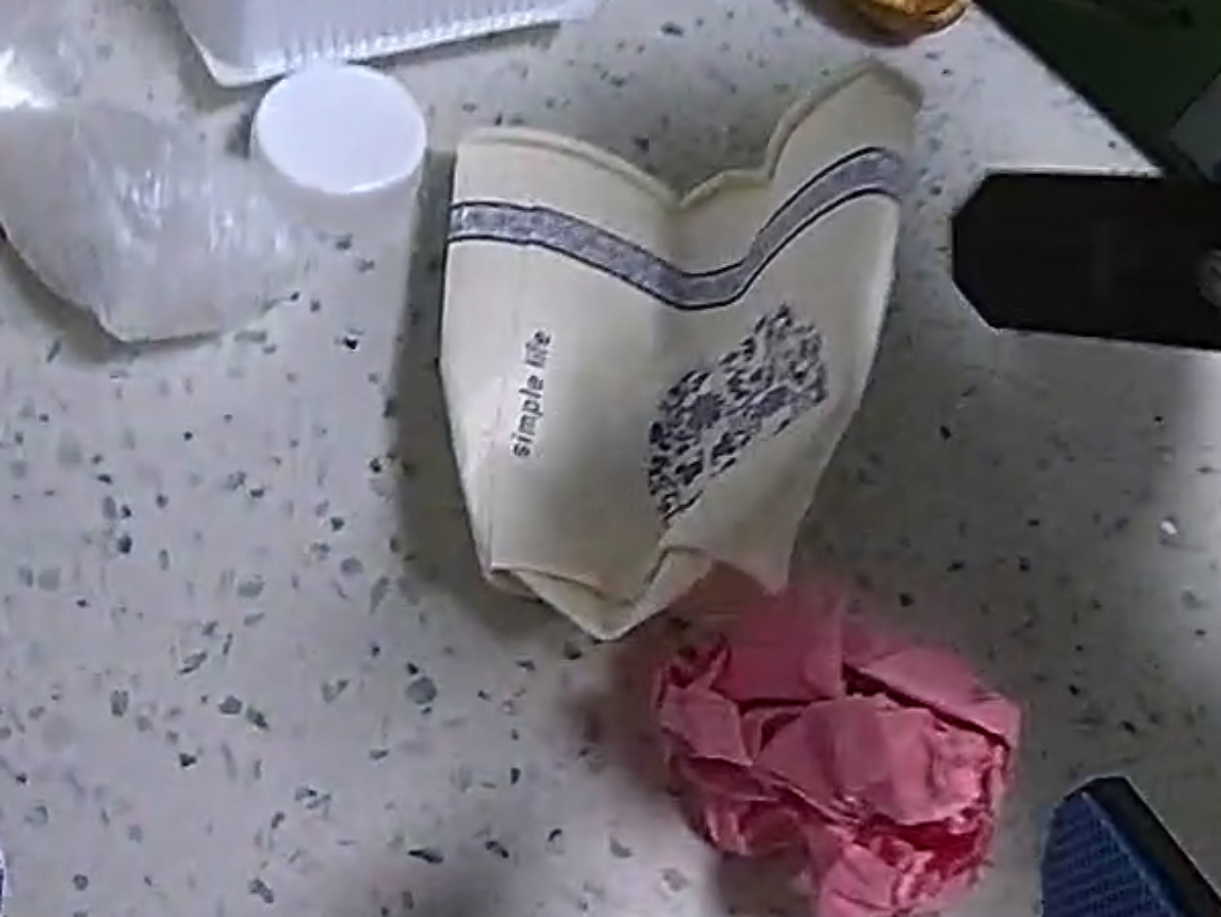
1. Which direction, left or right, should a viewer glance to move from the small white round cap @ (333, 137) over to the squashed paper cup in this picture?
right
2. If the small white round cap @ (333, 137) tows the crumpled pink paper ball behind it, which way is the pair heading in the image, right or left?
left
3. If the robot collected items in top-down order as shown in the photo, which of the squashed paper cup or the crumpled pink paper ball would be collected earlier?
the squashed paper cup
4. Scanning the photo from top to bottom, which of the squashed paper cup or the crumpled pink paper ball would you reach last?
the crumpled pink paper ball
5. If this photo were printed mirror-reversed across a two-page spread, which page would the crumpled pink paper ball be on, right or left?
left
